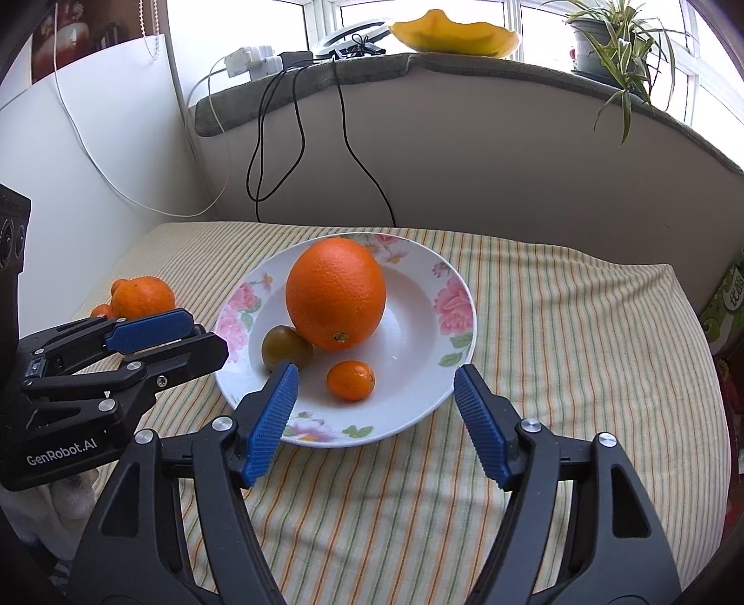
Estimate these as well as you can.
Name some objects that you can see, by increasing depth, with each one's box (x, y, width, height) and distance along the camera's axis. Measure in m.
1. large orange: [286, 238, 100, 112]; 0.158 m
2. green olive fruit: [261, 325, 52, 47]; 0.172 m
3. white floral plate: [214, 233, 263, 215]; 0.190 m

